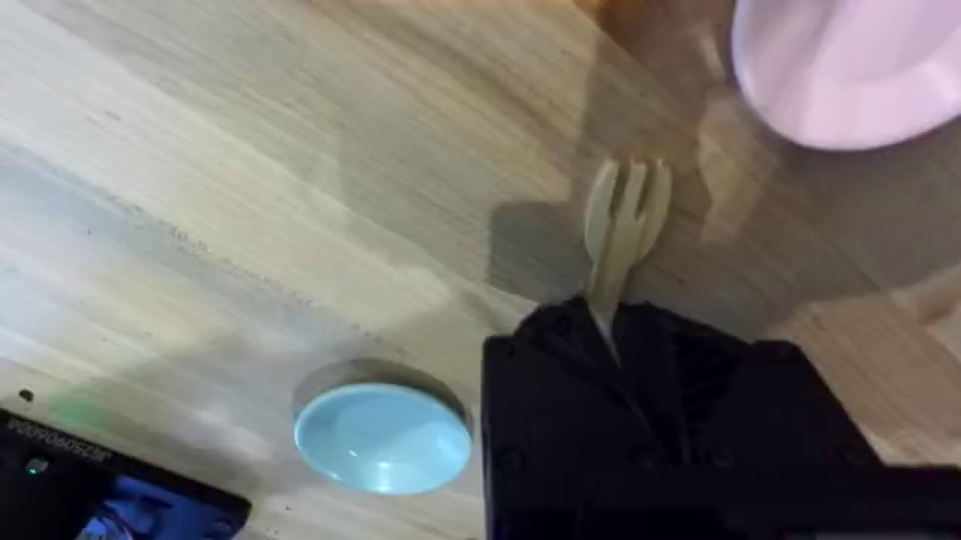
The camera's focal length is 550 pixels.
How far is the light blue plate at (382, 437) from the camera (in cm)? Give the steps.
Real size ≈ 7.9 cm
Edge pixels: (295, 439), (470, 439)
Apparent size = 470 - 295 = 175 px
Distance = focal length × real size / apparent size = 550 × 7.9 / 175 = 24.8 cm
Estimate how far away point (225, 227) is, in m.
0.189
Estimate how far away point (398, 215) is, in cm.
18.4
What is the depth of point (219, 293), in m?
0.207
